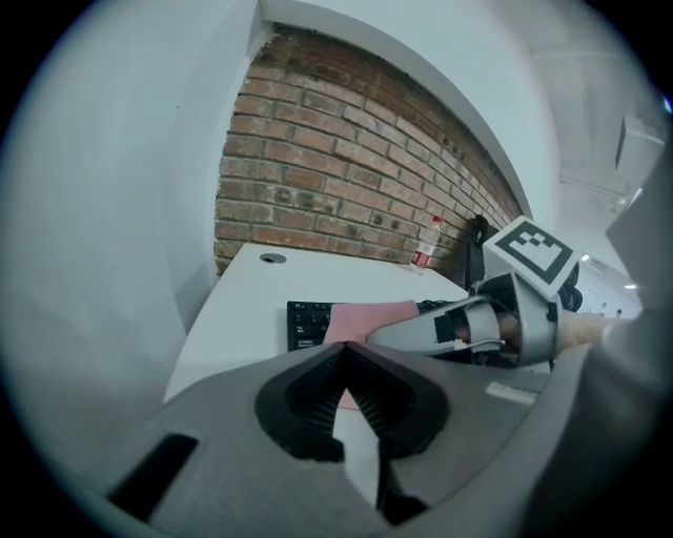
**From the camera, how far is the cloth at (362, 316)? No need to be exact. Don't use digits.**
sixteen centimetres

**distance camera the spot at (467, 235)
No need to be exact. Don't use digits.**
seventy-six centimetres

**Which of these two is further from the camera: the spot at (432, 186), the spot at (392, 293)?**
the spot at (432, 186)

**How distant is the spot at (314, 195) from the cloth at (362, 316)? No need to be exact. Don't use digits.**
forty centimetres

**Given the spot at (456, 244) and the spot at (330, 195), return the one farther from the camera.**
the spot at (456, 244)

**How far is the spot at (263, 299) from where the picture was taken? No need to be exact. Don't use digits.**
twenty-four centimetres

